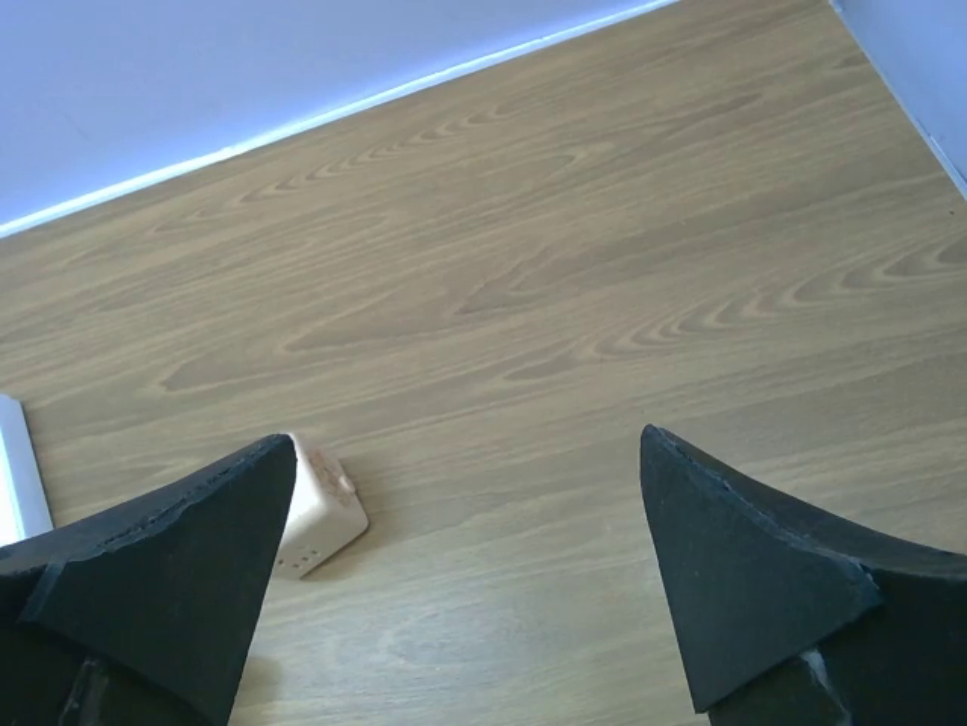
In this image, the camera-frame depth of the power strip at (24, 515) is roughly 16 inches.
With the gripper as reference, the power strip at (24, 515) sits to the left.
